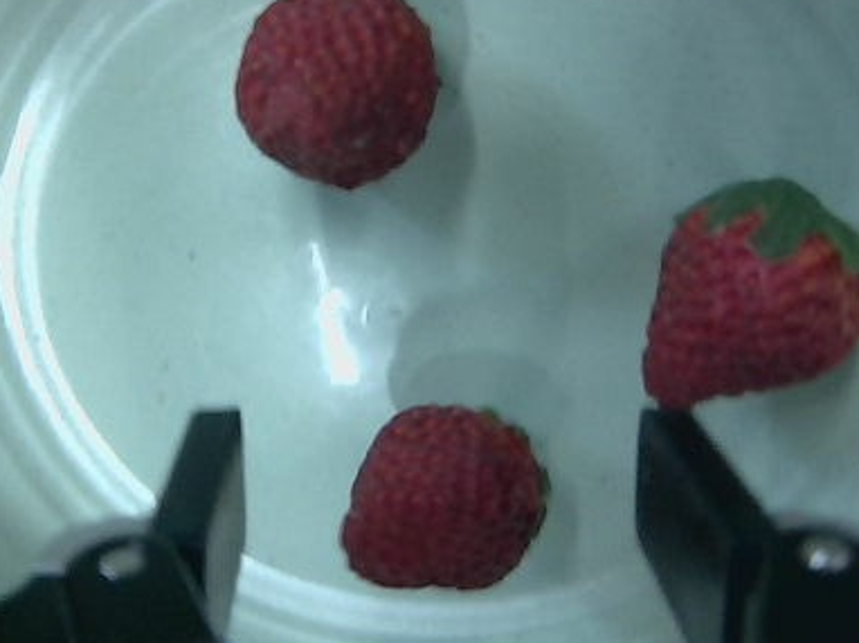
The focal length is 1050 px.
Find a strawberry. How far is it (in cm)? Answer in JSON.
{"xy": [761, 304], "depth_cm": 15.1}
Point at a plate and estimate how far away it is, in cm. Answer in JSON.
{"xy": [675, 1], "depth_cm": 15.6}
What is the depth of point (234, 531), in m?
0.141
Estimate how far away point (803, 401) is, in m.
0.178
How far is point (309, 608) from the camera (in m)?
0.212
